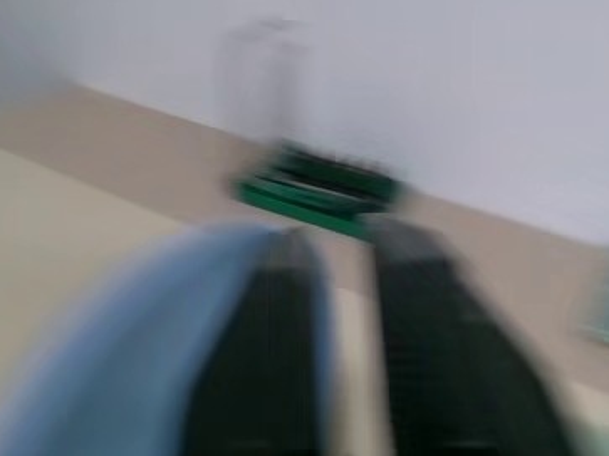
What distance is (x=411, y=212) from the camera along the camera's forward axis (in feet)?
2.236

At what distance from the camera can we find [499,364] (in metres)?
0.069

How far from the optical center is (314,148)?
775 mm

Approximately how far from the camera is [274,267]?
8.1 cm

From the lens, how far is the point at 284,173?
70.9 cm

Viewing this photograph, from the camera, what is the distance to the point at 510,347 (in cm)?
7.1

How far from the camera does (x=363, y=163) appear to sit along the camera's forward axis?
75.5cm
